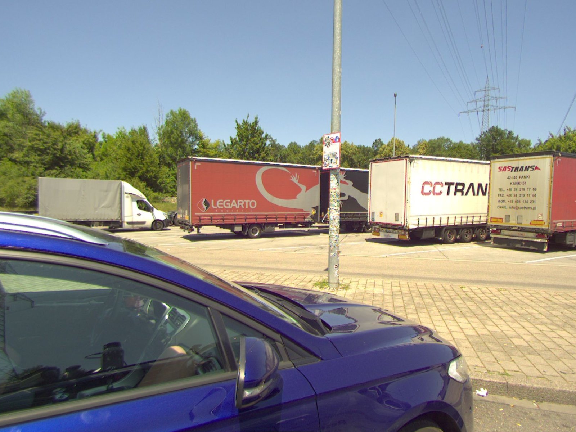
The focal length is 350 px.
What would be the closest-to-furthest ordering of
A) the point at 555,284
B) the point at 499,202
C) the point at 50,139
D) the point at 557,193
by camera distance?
the point at 555,284
the point at 557,193
the point at 499,202
the point at 50,139

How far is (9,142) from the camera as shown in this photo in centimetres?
4274

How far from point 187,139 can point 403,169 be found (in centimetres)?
3137

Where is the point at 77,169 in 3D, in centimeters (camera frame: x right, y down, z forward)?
(-2203, -466, 3703)

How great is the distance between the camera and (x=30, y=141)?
36.0 metres

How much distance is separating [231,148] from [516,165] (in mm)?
34305

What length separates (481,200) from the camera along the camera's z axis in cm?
1873

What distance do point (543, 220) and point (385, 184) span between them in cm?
647

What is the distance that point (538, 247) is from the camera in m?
15.4

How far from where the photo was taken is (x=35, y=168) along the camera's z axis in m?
35.5

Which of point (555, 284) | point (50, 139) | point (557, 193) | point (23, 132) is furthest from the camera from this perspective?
point (23, 132)

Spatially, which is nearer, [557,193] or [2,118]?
[557,193]

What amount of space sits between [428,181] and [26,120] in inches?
2008

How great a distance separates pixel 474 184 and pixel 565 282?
11376 mm

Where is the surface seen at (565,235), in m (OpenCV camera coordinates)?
(12.01, 0.82, 15.39)

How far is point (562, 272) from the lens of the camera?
9.51 m

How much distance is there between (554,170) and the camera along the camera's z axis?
14439mm

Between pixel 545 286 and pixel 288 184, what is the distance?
558 inches

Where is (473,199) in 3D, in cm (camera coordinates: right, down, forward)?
(960, -83, 1834)

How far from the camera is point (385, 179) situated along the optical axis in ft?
55.1

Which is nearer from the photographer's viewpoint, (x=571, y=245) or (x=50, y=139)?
(x=571, y=245)

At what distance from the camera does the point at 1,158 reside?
132 ft
